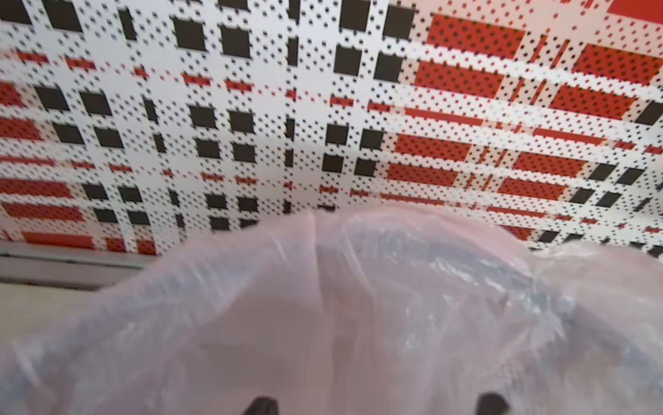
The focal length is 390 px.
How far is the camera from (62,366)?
100 millimetres

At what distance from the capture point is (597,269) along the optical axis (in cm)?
11.7

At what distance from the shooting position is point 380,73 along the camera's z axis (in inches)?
11.29

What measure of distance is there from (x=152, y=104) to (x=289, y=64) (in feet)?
0.375

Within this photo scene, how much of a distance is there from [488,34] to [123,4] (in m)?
0.240

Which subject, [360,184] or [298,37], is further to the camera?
[360,184]

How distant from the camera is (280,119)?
1.059ft

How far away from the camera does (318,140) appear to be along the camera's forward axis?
33.7cm

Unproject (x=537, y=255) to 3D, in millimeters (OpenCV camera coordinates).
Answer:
(71, 15, 127)

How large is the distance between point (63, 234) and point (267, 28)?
1.047ft

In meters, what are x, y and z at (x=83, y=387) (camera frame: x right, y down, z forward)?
(-0.059, 0.040, 0.104)

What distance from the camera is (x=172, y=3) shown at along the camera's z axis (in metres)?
0.261

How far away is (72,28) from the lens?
0.911ft

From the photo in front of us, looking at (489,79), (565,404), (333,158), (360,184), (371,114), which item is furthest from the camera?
(360,184)

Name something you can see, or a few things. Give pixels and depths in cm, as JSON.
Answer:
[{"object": "pink liner", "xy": [413, 271], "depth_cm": 13.1}]

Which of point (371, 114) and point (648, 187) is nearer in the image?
point (371, 114)

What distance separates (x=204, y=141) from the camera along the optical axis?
343 mm

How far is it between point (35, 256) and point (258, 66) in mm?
327
